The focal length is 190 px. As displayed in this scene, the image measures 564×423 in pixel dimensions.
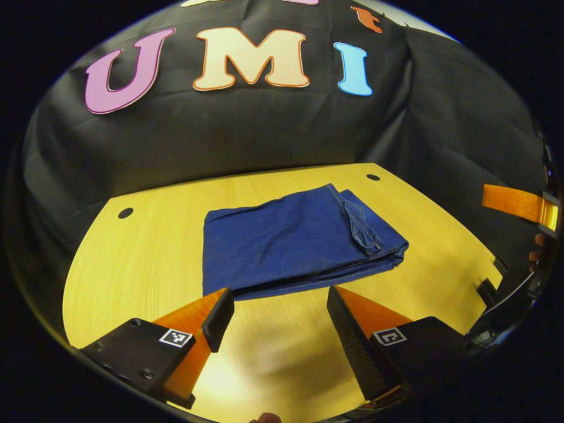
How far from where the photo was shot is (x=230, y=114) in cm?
42.7

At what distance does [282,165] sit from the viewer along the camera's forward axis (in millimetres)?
606

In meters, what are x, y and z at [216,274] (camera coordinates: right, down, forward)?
(-0.093, 0.100, 0.242)

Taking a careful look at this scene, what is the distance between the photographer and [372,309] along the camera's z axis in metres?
0.10

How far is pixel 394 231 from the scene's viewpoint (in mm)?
304

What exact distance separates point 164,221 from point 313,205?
338mm

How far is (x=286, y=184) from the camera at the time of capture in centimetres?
53.6

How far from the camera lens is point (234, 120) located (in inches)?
17.50

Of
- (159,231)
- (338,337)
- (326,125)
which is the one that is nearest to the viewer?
(338,337)

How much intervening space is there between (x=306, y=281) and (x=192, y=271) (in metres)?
0.19

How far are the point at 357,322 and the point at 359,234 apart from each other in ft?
0.75

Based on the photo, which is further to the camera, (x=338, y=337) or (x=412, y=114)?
(x=412, y=114)

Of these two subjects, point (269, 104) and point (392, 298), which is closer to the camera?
point (392, 298)

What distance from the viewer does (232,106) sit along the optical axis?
0.41 metres

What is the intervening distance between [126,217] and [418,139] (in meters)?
1.21

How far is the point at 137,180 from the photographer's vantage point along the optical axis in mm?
459

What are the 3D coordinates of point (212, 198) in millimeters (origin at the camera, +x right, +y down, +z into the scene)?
(-179, -38, 460)

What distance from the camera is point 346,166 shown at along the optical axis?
2.239 feet

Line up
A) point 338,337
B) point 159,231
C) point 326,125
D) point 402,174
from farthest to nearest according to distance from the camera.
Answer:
point 402,174 → point 326,125 → point 159,231 → point 338,337

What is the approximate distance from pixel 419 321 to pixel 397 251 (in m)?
0.25

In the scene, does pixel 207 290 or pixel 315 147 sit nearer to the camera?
pixel 207 290

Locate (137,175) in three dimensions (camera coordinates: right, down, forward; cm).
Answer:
(-44.6, -13.0, 44.7)

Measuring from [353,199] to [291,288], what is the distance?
9.84 inches
